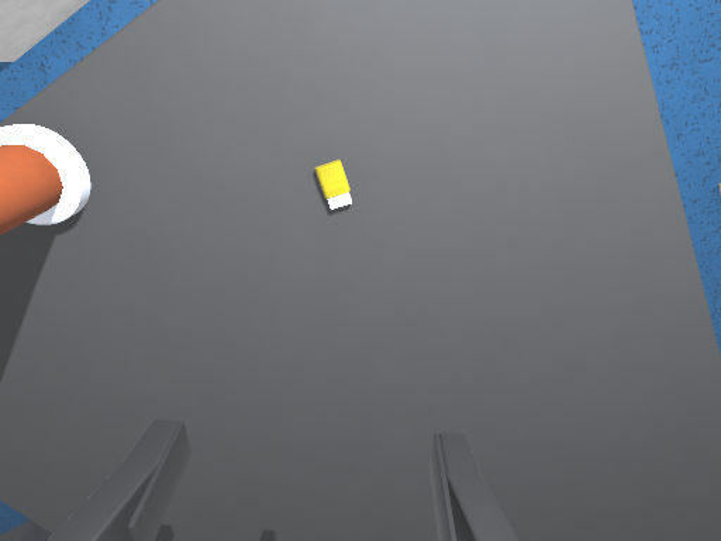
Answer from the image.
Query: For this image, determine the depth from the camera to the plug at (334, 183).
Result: The camera is separated from the plug at (334, 183) by 0.402 m.
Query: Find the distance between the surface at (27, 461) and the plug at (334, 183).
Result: The surface at (27, 461) and the plug at (334, 183) are 0.559 m apart.
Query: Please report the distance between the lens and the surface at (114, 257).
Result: The z-distance from the camera to the surface at (114, 257) is 0.438 m.
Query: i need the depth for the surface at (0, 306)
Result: The distance from the camera to the surface at (0, 306) is 0.459 m.
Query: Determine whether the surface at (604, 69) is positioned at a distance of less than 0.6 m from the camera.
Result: Yes
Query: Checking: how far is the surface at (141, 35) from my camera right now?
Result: In camera coordinates, the surface at (141, 35) has a depth of 0.352 m.
